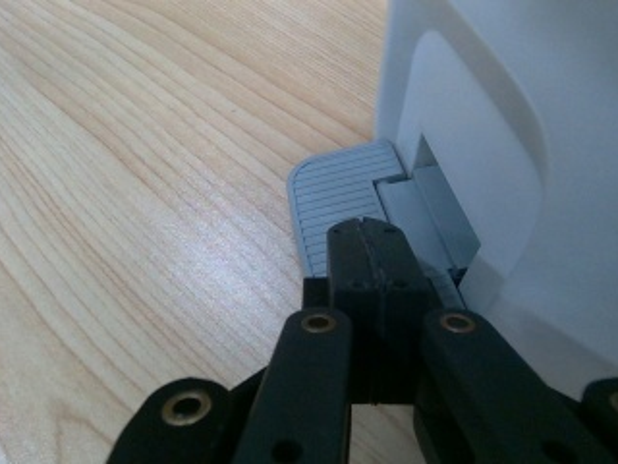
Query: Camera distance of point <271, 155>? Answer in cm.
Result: 16.1 centimetres
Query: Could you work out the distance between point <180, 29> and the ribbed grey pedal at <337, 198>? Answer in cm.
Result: 15.5 centimetres
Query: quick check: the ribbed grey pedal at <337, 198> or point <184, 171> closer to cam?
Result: the ribbed grey pedal at <337, 198>
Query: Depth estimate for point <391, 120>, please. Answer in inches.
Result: 4.8 inches
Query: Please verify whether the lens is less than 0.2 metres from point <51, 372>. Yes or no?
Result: yes
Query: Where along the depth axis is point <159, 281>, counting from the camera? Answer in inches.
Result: 5.0 inches
